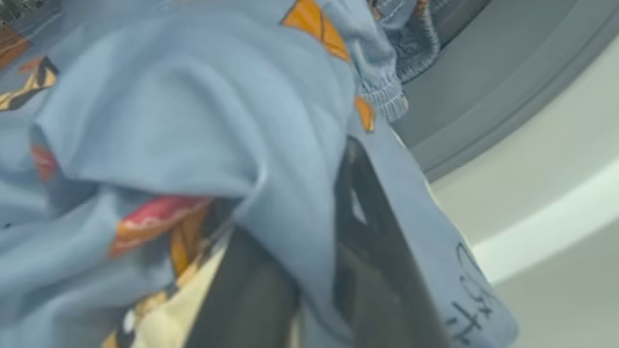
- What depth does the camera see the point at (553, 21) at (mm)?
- I'd estimate 206 millimetres.
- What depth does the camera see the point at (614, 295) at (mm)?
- I'd estimate 364 millimetres.
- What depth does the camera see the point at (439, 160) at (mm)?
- I'd estimate 258 millimetres.
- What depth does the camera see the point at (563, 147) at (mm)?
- I'd estimate 265 millimetres.
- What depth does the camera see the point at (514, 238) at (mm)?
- I'd estimate 306 millimetres.
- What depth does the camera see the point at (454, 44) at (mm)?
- I'd estimate 253 millimetres.
